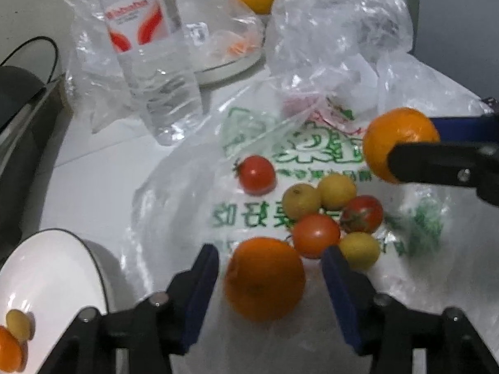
How far from the camera would you say the printed plastic bag is?
Answer:
166 millimeters.
What distance separates the large orange from the camera?
Answer:
108 millimeters.
Width of the large orange please.
Answer:
38 millimeters.
